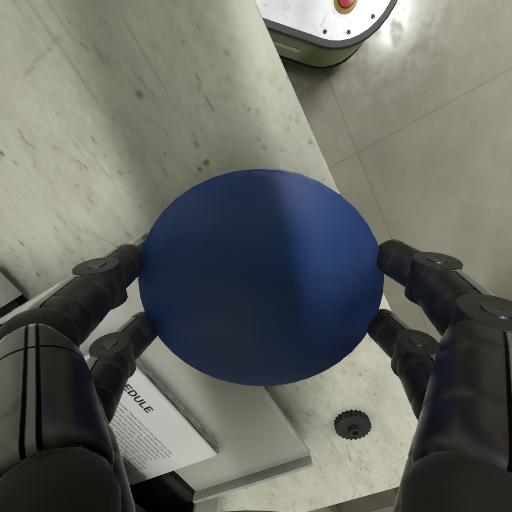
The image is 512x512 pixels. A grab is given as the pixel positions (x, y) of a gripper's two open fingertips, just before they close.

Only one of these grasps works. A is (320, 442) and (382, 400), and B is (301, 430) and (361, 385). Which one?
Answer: A

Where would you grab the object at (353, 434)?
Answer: [[324, 430], [381, 418]]

